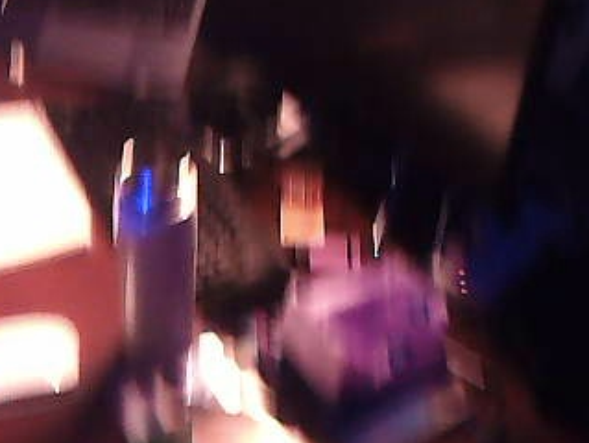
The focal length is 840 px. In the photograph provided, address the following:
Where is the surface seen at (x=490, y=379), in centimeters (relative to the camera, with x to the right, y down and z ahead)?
(19.0, 15.4, 80.2)

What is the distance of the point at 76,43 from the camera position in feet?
4.280

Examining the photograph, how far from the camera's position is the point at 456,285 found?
88.9 cm

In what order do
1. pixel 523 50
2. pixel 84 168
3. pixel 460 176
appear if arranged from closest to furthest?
pixel 523 50 < pixel 460 176 < pixel 84 168

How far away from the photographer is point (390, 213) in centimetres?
100.0

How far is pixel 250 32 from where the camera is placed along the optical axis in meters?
1.227

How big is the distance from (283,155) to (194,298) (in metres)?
0.354

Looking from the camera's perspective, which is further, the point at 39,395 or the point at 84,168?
the point at 84,168

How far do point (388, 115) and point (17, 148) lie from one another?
0.471 meters

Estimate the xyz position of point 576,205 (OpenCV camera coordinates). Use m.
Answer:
(0.357, -0.020, 1.038)

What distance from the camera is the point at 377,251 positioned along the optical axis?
94.7cm

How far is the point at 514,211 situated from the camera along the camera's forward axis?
3.287 ft

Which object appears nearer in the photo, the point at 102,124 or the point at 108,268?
the point at 108,268

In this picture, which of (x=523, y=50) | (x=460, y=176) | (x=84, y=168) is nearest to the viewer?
(x=523, y=50)

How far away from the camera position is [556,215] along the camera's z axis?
3.334 feet

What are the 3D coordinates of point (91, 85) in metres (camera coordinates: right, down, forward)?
(-0.285, -0.192, 1.227)

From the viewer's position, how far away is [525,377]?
2.652 ft

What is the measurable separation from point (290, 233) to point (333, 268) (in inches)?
3.39

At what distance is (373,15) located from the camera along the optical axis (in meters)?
0.933

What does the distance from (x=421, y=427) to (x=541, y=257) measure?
308 millimetres

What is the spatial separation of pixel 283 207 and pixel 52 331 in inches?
12.00

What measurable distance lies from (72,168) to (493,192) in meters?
0.529
